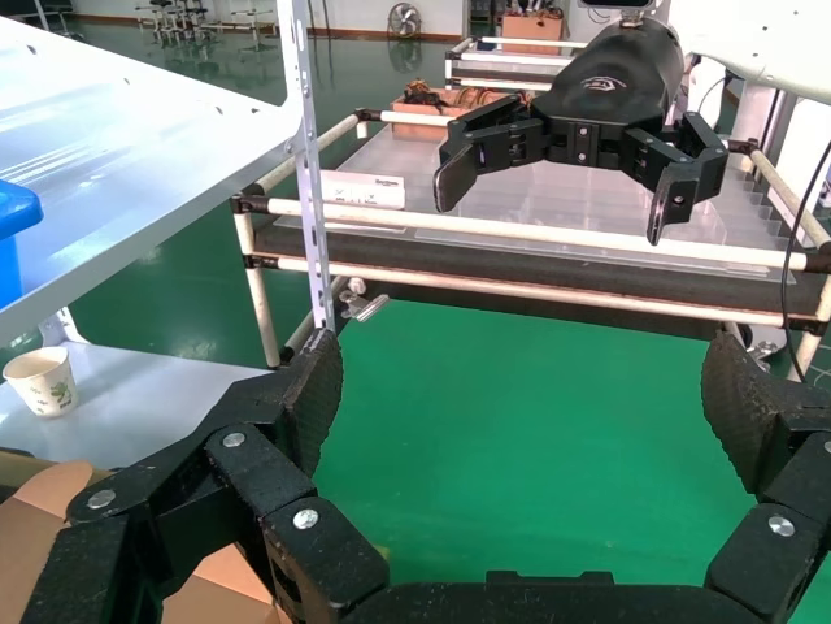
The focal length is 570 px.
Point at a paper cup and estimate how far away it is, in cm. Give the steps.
Pixel: (40, 371)
Edge pixels: (32, 353), (53, 416)
Size in the image = sqrt((53 - 32)^2 + (416 - 353)^2) = 66 px
Actual size: about 9.3 cm
Distance from the camera = focal length * actual size / size in the image = 570 * 9.3 / 66 = 80.3 cm
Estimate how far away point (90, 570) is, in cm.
7.7
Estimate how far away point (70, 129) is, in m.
0.537
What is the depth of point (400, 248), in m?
1.043
